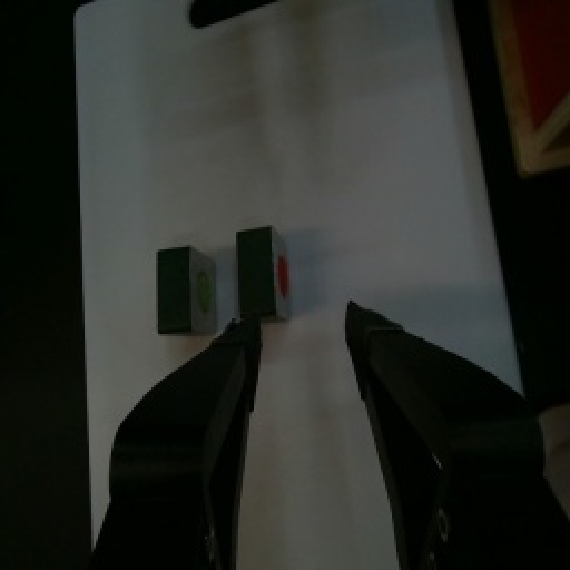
1. If I'm looking through this camera, how far away is point x=190, y=38?
A) 14.5 centimetres
B) 25.9 centimetres
B
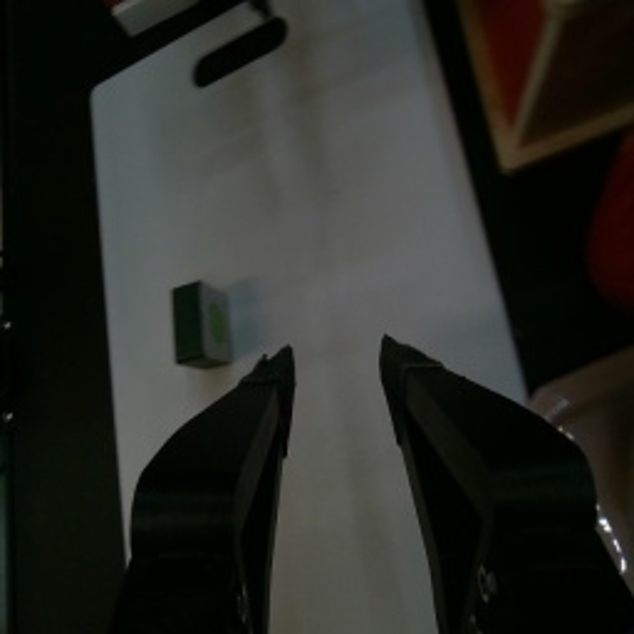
2. If I'm looking through this camera, how far away is point x=370, y=335?
A) 24.4 centimetres
B) 65.9 centimetres
C) 40.1 centimetres
A
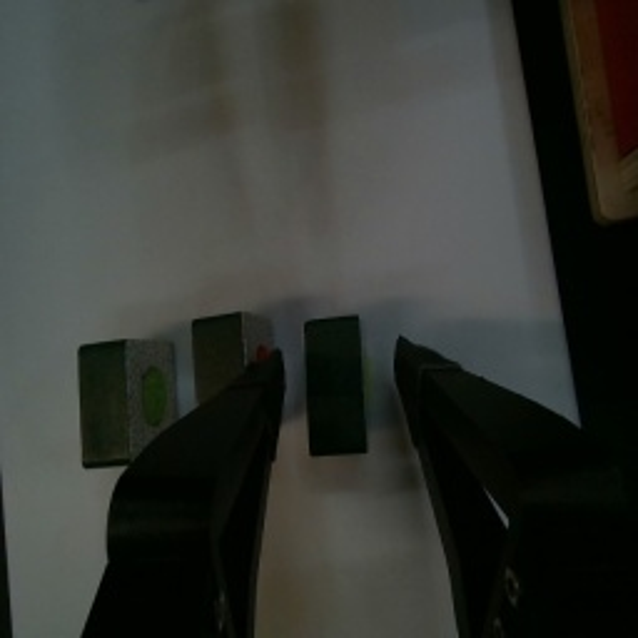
3. If I'm looking through this camera, how far away is point x=390, y=93?
A) 2.1 centimetres
B) 17.7 centimetres
C) 8.7 centimetres
D) 4.3 centimetres
B
